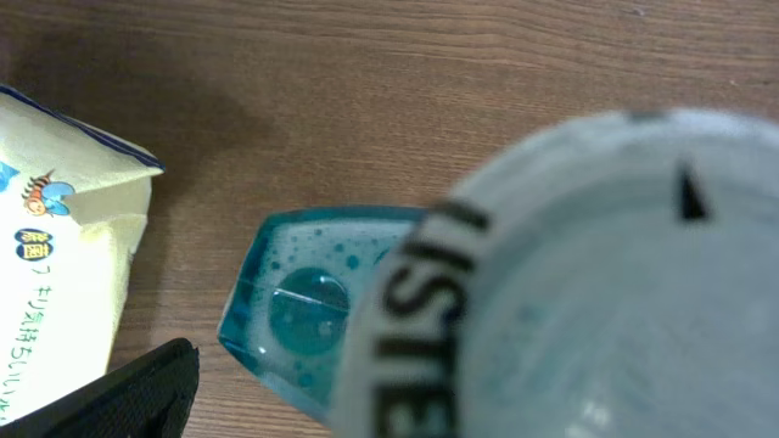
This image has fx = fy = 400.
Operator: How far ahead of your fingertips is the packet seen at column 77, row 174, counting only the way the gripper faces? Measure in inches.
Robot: Still 2.6in.
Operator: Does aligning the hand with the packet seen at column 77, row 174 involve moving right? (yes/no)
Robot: No.
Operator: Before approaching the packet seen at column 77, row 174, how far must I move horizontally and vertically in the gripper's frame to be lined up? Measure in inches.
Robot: The gripper should go 4.6in to the left and 1.0in up.
